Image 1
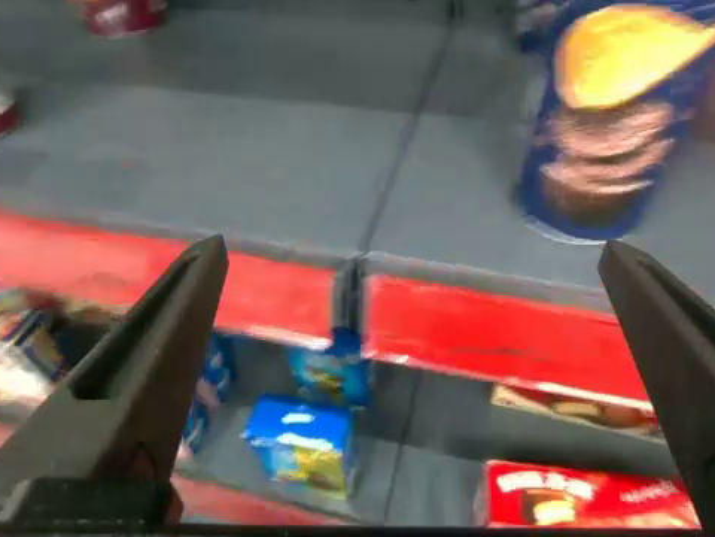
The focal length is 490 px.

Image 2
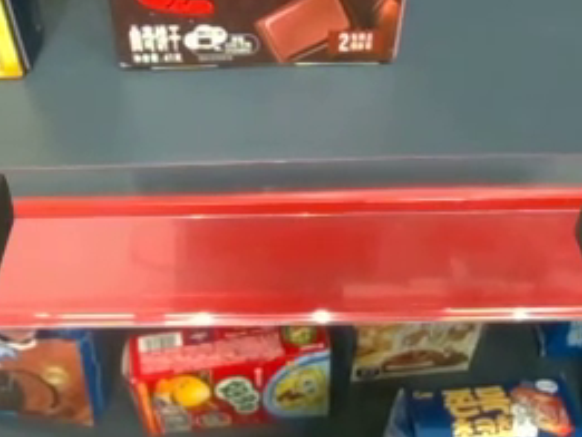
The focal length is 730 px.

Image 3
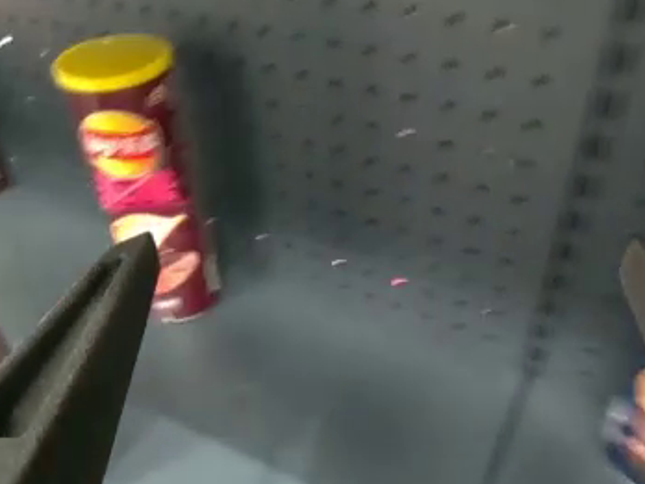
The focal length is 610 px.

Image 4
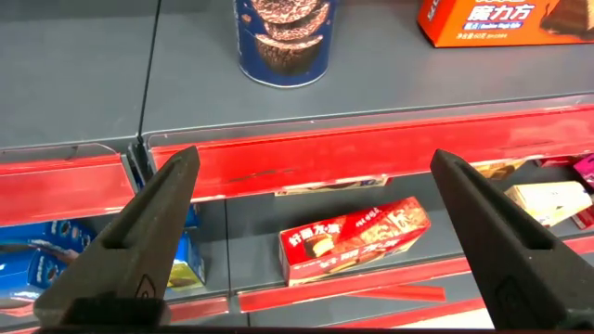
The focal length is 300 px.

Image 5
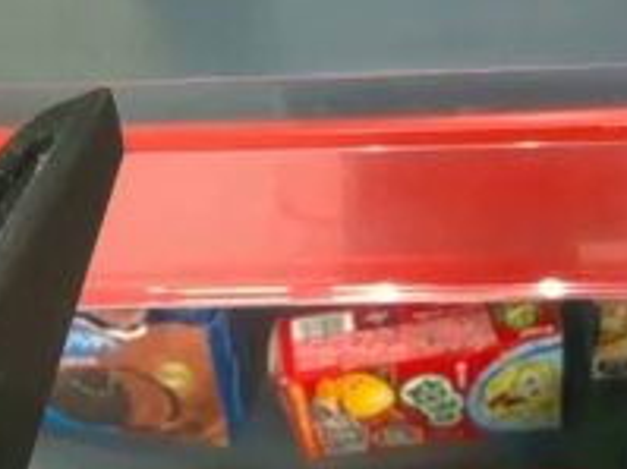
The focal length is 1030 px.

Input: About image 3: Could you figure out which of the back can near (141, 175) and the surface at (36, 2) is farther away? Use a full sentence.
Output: Between the back can near (141, 175) and the surface at (36, 2), the more distant from the lens is the surface at (36, 2).
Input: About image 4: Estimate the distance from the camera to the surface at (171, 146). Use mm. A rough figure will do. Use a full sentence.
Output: The photo places the surface at (171, 146) at a depth of 187 mm.
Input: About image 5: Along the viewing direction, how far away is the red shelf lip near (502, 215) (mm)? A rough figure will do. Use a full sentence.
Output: The scene depth at the red shelf lip near (502, 215) is 205 mm.
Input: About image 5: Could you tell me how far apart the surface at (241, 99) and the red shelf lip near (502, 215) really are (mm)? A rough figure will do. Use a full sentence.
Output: The Euclidean distance from the surface at (241, 99) to the red shelf lip near (502, 215) measures 59 mm.
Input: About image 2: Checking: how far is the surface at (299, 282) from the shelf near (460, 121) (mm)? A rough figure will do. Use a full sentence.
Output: The segment joining the surface at (299, 282) and the shelf near (460, 121) has a length of 70 mm.
